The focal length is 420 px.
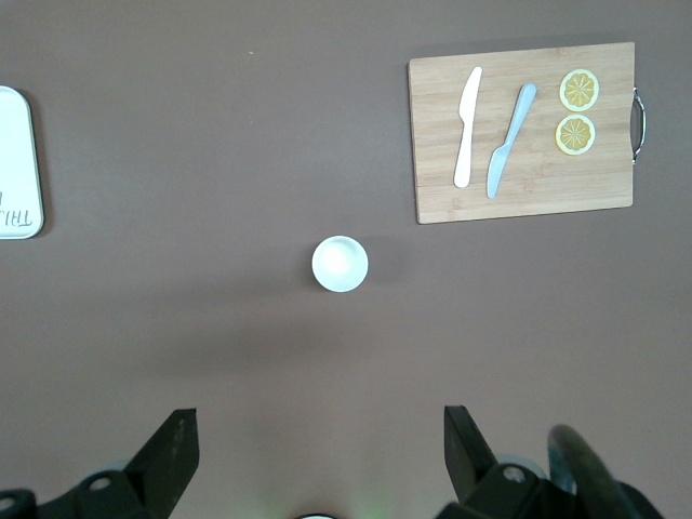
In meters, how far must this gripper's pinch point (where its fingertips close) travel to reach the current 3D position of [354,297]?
0.50

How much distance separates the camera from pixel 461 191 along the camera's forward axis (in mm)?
629

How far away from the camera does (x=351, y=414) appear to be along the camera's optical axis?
2.249 ft

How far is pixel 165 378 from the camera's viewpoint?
672 mm

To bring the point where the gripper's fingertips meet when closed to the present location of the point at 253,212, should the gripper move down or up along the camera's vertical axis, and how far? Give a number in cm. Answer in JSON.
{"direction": "up", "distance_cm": 13.4}

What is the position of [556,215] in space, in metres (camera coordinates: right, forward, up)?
(0.323, 0.648, 0.071)

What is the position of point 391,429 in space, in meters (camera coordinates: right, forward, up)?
(0.072, 0.690, -0.279)

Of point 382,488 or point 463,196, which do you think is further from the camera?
point 382,488

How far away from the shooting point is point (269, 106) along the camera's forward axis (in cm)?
61.9

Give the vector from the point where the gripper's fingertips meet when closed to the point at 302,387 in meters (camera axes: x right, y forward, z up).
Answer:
(-0.064, 0.514, -0.145)

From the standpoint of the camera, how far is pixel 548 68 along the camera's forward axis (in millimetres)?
610

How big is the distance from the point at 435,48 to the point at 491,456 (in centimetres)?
62.7

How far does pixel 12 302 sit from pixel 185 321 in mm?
272

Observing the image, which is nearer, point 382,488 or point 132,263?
point 132,263

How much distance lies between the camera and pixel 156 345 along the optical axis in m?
0.66

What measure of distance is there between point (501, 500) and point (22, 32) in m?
0.81

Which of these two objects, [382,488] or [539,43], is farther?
[382,488]

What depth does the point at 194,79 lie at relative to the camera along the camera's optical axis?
0.61m

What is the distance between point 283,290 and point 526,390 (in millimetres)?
429

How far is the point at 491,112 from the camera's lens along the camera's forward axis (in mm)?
616

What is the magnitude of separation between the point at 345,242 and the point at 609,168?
422mm

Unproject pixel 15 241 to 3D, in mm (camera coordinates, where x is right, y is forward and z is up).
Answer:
(-512, 638, 30)

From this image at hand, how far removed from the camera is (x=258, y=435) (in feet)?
2.25

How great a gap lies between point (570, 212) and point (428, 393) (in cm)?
36.1

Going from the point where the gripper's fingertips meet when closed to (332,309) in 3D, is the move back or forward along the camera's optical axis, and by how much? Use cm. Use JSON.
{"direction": "forward", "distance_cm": 49.8}
